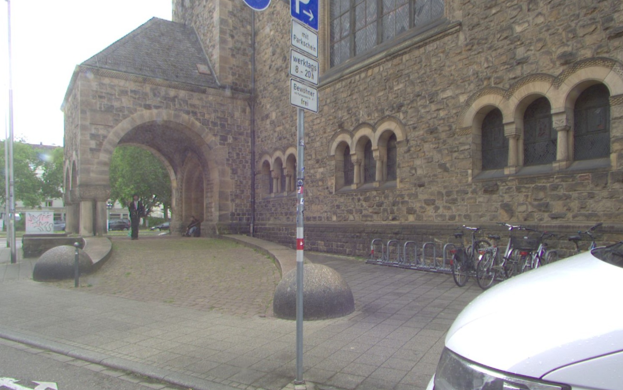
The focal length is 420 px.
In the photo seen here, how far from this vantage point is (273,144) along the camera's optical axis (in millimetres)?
18033

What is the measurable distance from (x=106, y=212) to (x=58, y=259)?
6490mm

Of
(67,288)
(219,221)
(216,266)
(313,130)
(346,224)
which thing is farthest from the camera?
(219,221)

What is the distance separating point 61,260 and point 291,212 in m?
8.59

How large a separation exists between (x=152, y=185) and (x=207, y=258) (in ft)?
220

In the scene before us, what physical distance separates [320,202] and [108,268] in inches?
286

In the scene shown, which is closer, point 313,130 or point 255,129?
point 313,130

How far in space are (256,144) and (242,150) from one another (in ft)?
2.25

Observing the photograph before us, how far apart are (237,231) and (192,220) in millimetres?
3069

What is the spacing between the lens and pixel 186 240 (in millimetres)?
17064

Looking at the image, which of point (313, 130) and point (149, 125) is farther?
point (149, 125)

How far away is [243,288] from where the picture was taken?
849 centimetres

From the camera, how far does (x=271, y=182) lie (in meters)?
19.0

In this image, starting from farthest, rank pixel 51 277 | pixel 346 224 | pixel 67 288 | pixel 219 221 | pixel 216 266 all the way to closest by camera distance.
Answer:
1. pixel 219 221
2. pixel 346 224
3. pixel 216 266
4. pixel 51 277
5. pixel 67 288

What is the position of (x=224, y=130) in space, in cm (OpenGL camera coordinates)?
(-387, 271, -1868)

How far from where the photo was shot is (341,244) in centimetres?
1397

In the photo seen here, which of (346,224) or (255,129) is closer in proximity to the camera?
(346,224)

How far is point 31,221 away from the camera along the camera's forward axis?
116ft

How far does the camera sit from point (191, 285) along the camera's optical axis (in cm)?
888

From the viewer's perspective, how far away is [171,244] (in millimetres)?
15488

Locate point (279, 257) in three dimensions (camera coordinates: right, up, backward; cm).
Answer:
(-87, -161, -1112)

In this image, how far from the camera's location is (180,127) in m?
18.2

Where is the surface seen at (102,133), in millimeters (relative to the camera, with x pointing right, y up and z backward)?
(-7895, 2231, -15915)
